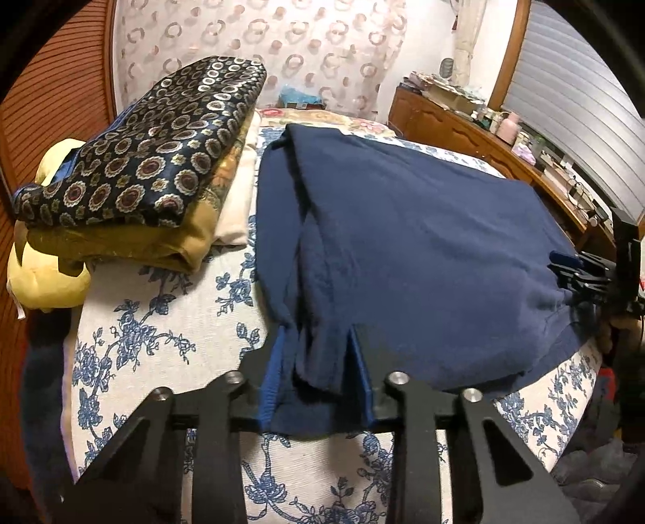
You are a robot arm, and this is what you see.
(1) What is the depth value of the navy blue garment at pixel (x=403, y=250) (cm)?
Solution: The depth is 16.5 centimetres.
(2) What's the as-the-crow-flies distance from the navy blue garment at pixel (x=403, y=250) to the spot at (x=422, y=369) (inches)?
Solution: Roughly 3.2 inches.
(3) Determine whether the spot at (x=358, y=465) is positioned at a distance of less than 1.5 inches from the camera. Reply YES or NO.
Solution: NO
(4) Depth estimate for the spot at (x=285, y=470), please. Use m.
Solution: Its depth is about 0.084 metres.
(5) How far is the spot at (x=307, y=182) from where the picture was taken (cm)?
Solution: 18.7 centimetres, roughly.
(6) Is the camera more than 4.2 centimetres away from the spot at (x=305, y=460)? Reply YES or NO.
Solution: YES
